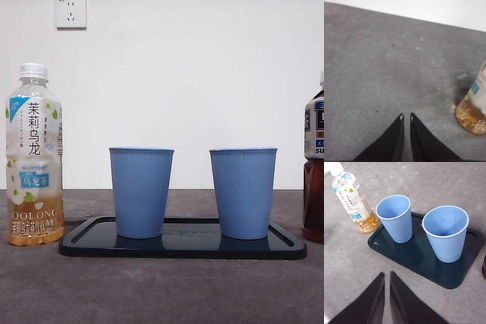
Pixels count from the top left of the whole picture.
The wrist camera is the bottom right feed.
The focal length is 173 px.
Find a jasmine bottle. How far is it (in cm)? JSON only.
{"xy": [352, 198], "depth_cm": 44.1}
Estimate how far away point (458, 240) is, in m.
0.32
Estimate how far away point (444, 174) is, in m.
0.59
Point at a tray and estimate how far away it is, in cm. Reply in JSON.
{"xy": [429, 255], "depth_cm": 41.0}
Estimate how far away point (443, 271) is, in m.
0.38
